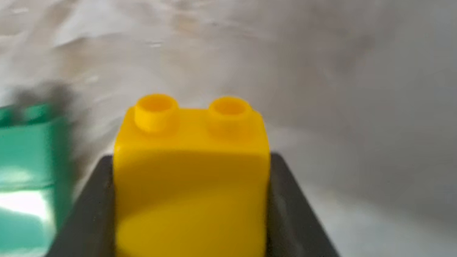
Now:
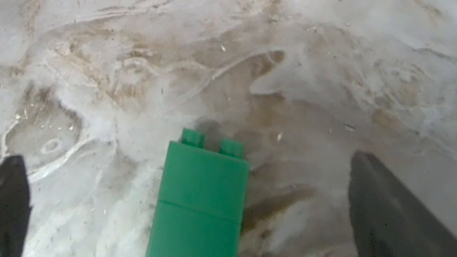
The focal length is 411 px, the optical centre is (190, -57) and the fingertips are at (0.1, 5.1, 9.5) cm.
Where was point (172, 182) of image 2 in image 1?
out of view
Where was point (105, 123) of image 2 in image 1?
out of view
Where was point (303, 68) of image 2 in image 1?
[100, 0]
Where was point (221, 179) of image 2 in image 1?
[25, 150]
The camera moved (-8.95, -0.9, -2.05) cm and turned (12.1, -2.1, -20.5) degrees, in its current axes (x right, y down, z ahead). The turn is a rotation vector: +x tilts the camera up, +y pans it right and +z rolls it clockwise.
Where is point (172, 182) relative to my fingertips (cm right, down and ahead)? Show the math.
Same point in image 1: out of view, so can't triangulate
Depth ≈ 15.4 cm
Right of the camera ≈ -0.7 cm
Down from the camera ≈ 8.4 cm
From the fingertips = (right, down, depth) − fingertips = (-0.7, 8.4, 15.4) − (0.1, 5.1, 9.5) = (-0.8, 3.3, 5.9) cm
Between the fingers? no
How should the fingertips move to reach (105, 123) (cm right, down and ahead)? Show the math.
Same point in image 1: out of view, so can't triangulate
Depth ≈ 18.1 cm
Right of the camera ≈ -3.7 cm
Down from the camera ≈ 7.4 cm
From the fingertips = (right, down, depth) − fingertips = (-3.7, 7.4, 18.1) − (0.1, 5.1, 9.5) = (-3.8, 2.3, 8.6) cm
Between the fingers? no
